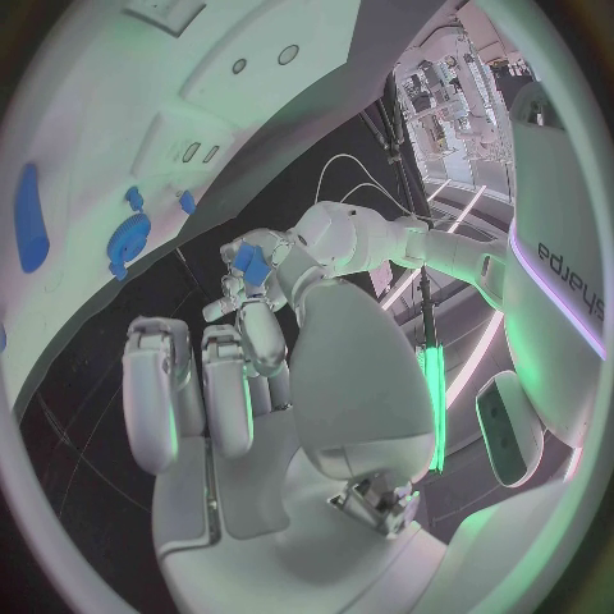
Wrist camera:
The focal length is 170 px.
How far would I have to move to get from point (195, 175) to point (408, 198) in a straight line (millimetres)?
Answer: 679
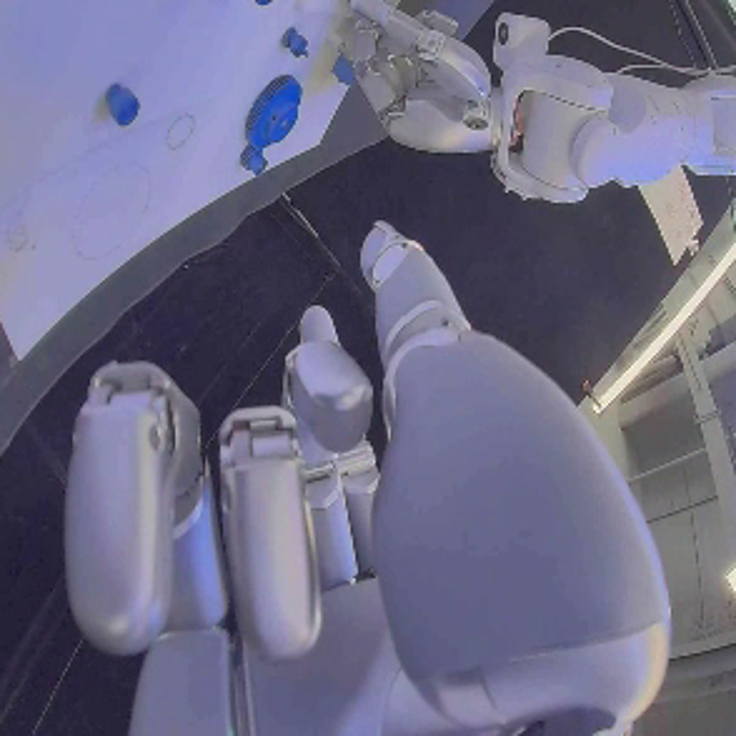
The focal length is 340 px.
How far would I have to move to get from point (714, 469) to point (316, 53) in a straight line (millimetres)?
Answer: 2657
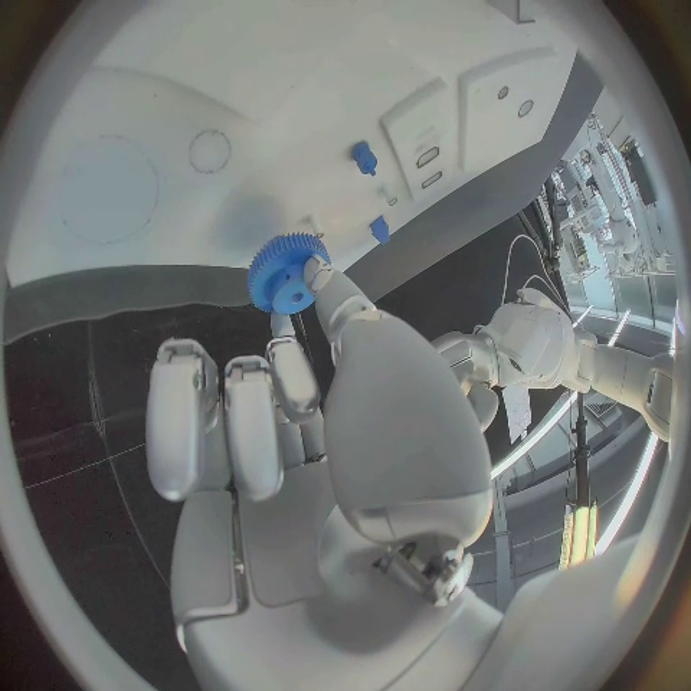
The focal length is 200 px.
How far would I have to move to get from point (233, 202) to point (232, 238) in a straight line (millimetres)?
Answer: 34
